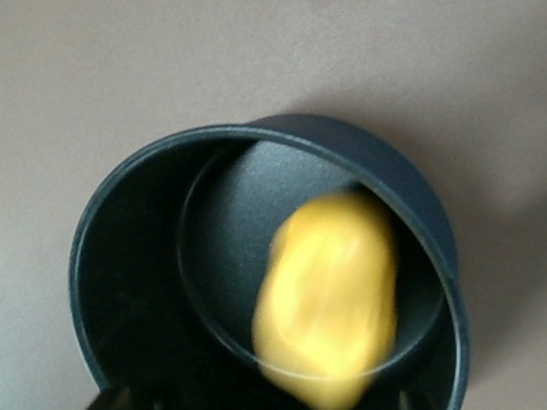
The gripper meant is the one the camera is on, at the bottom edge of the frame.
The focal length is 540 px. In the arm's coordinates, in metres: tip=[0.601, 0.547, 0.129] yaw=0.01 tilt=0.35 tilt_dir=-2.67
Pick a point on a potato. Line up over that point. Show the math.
Potato: at (328, 302)
Where the gripper would land: (330, 308)
Offset right in the image ≈ -0.001 m
Offset up in the image ≈ 0.002 m
Image right, in the arm's axes = (cos(yaw), sin(yaw)) = (cos(0.01), sin(0.01)) = (1.000, 0.010)
Image up, in the arm's axes = (-sin(yaw), cos(yaw)) = (-0.010, 1.000)
Move = offset right × image right + offset up × image up = -0.001 × (1.000, 0.010) + 0.002 × (-0.010, 1.000) = (-0.001, 0.002) m
Target = tip + move = (0.601, 0.547) + (-0.001, 0.002) = (0.600, 0.549) m
Length of the move = √((-0.001)² + 0.002²) = 0.002 m
Lined up already (within 0.02 m)? 0.002 < 0.02, so yes
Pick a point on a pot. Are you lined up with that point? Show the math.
Pot: at (136, 338)
Where the gripper would land: (330, 308)
Offset right in the image ≈ -0.097 m
Offset up in the image ≈ -0.027 m
Image right, in the arm's axes = (cos(yaw), sin(yaw)) = (cos(0.01), sin(0.01)) = (1.000, 0.010)
Image up, in the arm's axes = (-sin(yaw), cos(yaw)) = (-0.010, 1.000)
Move = offset right × image right + offset up × image up = -0.097 × (1.000, 0.010) + (-0.027) × (-0.010, 1.000) = (-0.097, -0.028) m
Target = tip + move = (0.601, 0.547) + (-0.097, -0.028) = (0.504, 0.519) m
Length of the move = √((-0.097)² + (-0.028)²) = 0.101 m
Lined up (within 0.02 m)? 0.101 ≥ 0.02, so no
